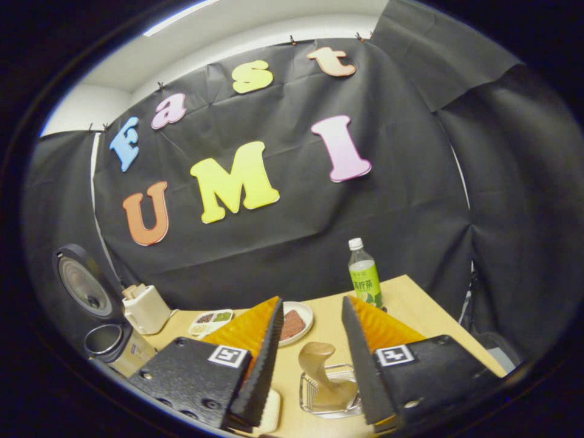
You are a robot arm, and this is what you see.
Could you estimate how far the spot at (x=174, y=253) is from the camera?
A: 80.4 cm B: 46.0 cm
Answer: A
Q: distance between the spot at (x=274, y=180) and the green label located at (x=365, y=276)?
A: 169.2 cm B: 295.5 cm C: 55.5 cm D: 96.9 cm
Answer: C
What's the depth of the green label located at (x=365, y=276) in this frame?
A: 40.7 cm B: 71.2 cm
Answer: A
